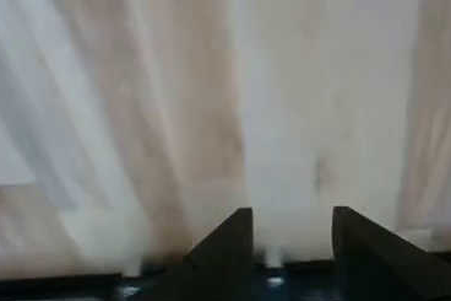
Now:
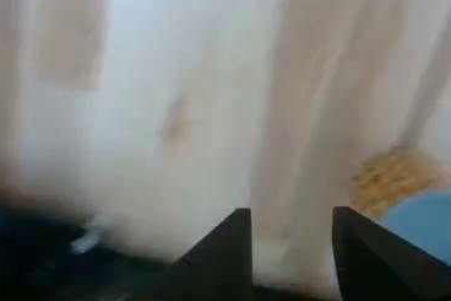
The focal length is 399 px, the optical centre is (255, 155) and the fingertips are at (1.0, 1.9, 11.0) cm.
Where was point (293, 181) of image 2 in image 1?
[435, 193]
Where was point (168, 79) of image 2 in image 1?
[309, 149]
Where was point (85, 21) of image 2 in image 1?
[222, 131]
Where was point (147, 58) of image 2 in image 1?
[286, 140]
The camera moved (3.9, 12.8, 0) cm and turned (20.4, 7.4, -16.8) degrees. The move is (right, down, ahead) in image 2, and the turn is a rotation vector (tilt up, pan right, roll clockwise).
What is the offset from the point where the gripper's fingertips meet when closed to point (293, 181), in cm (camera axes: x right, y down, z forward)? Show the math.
In image 1: (435, 193)
Lens distortion: small
Corrected for the turn = (435, 193) rotated by (-20.4, -7.4, 16.8) degrees = (353, 390)
Parallax in y = 390 - 181 = 209 px
Pixels from centre = 390 - 155 = 235 px
Depth = (focal length * move down - pixels from centre * move ahead) / parallax = (399 * 12.8 - 235 * 0) / 209 = (5107.2 - 0) / 209 = 5107.2 / 209 = 24.4 cm
Right of the camera = (x - centre x) * depth / focal length = (293 - 255) * 24.4 / 399 = 2.3 cm
Down from the camera = (y - centre y) * depth / focal length = (181 - 155) * 24.4 / 399 = 1.6 cm
Offset = (right, down, depth) - fingertips = (2.3, 1.6, 24.4) - (1.0, 1.9, 11.0) = (1.3, -0.3, 13.4) cm
Would the fingertips close on that exact spot? no
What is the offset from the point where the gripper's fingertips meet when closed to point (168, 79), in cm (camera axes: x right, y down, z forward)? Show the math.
In image 1: (309, 149)
Lens distortion: small
Corrected for the turn = (309, 149) rotated by (-20.4, -7.4, 16.8) degrees = (237, 304)
Parallax in y = 304 - 79 = 225 px
Pixels from centre = 304 - 155 = 149 px
Depth = (focal length * move down - pixels from centre * move ahead) / parallax = (399 * 12.8 - 149 * 0) / 225 = (5107.2 - 0) / 225 = 5107.2 / 225 = 22.7 cm
Right of the camera = (x - centre x) * depth / focal length = (168 - 255) * 22.7 / 399 = -4.9 cm
Down from the camera = (y - centre y) * depth / focal length = (79 - 155) * 22.7 / 399 = -4.3 cm
Offset = (right, down, depth) - fingertips = (-4.9, -4.3, 22.7) - (1.0, 1.9, 11.0) = (-5.9, -6.2, 11.7) cm
Would the fingertips close on that exact spot? no
